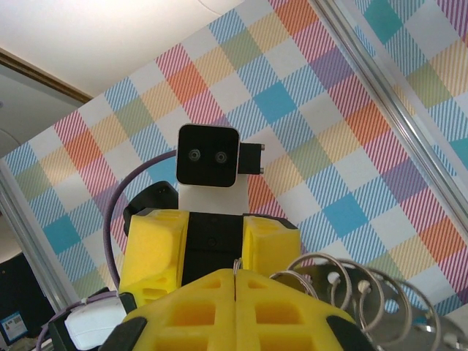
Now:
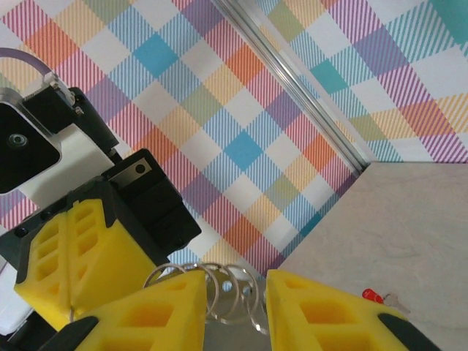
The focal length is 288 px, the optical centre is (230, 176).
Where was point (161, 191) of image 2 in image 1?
moved
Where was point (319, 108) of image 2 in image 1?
[453, 187]
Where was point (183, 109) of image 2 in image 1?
[289, 158]
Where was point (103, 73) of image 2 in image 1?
[222, 112]
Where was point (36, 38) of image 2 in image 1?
[176, 76]
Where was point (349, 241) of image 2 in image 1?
out of view
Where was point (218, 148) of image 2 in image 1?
[317, 206]
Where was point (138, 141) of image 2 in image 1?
hidden
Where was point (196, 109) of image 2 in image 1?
[303, 161]
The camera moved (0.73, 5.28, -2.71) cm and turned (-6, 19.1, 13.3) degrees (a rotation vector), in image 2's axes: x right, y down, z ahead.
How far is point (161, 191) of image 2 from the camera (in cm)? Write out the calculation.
Same point in image 1: it moved, so can't triangulate
Estimated depth ≈ 18.6 cm
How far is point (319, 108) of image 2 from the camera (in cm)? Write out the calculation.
Same point in image 1: (453, 187)
Lens distortion: small
Corrected for the turn = (453, 187) rotated by (6, -19.1, -13.3) degrees = (323, 124)
Disparity in y = 124 - 108 = 16 px
Pixels from centre = 124 - 176 = -52 px
Depth = (focal length · move down - pixels from centre · move ahead) / disparity = (288 · 5.28 - (-52) · (-2.71)) / 16 = (1520.64 - 140.92) / 16 = 1379.72 / 16 = 86.2 cm
